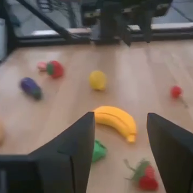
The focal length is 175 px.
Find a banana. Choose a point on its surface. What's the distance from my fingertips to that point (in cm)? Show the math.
Where the fingertips would meet: at (120, 125), depth: about 10.9 cm
Banana: at (117, 119), depth: about 30.6 cm
Forward = object depth - fingertip depth = 30.6 - 10.9 = 19.7 cm
Right of the fingertips: about 1.4 cm
Down from the fingertips: about 2.3 cm
Distance = sqrt(forward^2 + right^2 + down^2) = sqrt(19.7^2 + 1.4^2 + 2.3^2) = 19.9 cm
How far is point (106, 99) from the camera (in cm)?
39.0
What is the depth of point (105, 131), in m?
0.319
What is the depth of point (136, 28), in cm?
69.4
